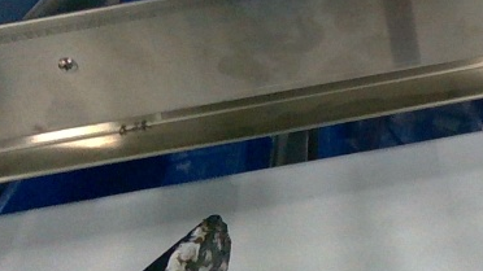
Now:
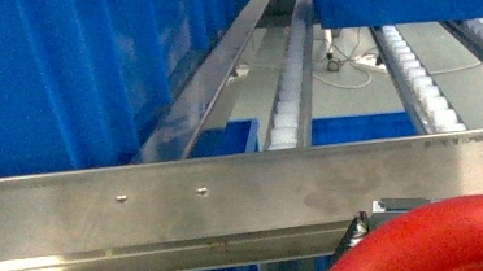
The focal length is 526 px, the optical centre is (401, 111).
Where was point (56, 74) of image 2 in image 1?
out of view
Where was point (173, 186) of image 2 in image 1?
[21, 59]
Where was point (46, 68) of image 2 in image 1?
out of view
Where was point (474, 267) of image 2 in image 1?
moved
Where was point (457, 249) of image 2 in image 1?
moved
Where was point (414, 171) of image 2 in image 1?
[374, 15]
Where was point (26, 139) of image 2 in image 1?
out of view
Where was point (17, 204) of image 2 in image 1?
out of view
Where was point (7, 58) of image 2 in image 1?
out of view
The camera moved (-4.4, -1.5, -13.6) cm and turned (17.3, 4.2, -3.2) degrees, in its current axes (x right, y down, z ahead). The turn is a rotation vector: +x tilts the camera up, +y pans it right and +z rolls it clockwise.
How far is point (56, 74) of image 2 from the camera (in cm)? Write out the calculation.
In image 1: out of view, so can't triangulate
Depth by eye ≈ 35.7 cm
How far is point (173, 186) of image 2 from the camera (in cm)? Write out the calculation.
In image 1: (21, 59)
Lens distortion: small
With the camera's turn undone = (21, 59) rotated by (-17.3, -4.2, 3.2) degrees = (-46, 197)
Disparity in x = -46 - 173 = -219 px
Pixels from centre = -46 - 401 = -447 px
Depth = (focal length * move right - pixels from centre * move ahead) / disparity = (526 * (-4.4) - (-447) * (-13.6)) / (-219) = (-2314.4 - 6079.2) / (-219) = -8393.6 / (-219) = 38.3 cm
